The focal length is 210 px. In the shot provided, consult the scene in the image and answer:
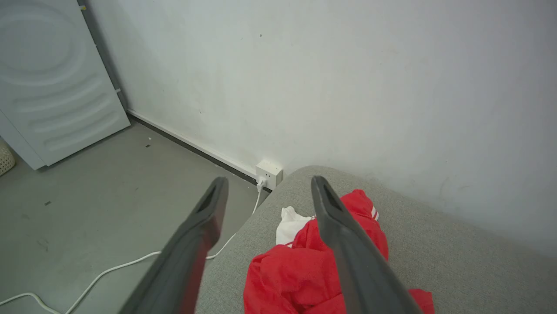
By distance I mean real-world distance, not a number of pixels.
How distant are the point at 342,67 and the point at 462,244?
0.397 m

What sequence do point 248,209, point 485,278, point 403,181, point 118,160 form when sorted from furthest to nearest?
point 118,160
point 248,209
point 403,181
point 485,278

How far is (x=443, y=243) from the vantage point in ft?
1.118

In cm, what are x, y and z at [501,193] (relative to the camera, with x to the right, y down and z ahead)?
(46.4, 8.6, 42.2)

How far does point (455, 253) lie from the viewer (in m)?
0.326

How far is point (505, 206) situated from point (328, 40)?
20.28 inches

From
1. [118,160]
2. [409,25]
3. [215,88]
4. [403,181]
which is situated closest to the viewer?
[409,25]

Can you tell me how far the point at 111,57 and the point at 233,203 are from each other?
982mm

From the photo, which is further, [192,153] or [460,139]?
[192,153]

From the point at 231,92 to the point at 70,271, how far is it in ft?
2.472

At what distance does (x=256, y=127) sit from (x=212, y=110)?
0.214 meters

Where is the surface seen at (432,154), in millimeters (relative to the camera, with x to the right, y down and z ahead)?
(339, 6, 463)

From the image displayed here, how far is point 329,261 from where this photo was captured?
24.3cm

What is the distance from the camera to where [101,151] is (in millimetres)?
1081

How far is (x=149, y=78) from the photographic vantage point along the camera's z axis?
3.186ft

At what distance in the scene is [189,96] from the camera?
2.849 ft

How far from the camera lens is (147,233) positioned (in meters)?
0.742

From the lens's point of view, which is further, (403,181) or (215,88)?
(215,88)

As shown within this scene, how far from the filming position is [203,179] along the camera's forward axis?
3.074ft

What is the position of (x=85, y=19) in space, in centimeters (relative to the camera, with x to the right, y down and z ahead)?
(-84.7, -58.9, 90.6)

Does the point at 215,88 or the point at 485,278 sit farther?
the point at 215,88

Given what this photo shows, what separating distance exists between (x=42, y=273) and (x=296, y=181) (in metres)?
0.853

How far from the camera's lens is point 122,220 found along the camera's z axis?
0.777 meters
